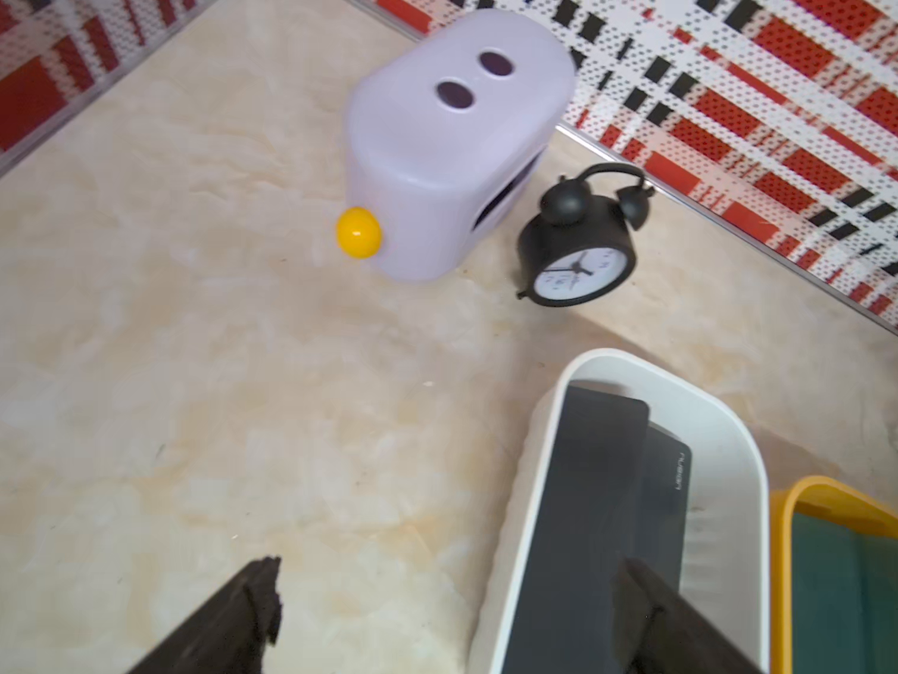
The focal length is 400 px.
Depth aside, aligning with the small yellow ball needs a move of 53 mm to the left and 38 mm up.
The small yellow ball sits 255 mm from the camera.
